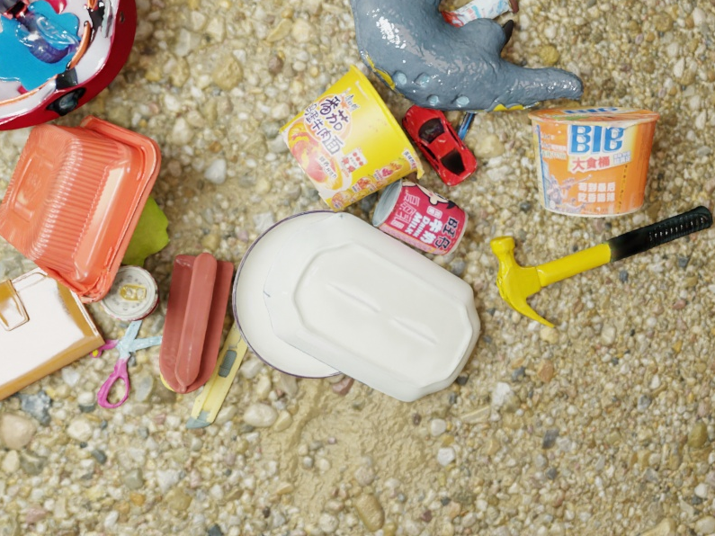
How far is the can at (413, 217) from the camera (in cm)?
95.3
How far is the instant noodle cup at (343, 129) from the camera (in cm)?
89.3
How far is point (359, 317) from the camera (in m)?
0.908
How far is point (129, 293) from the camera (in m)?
0.809
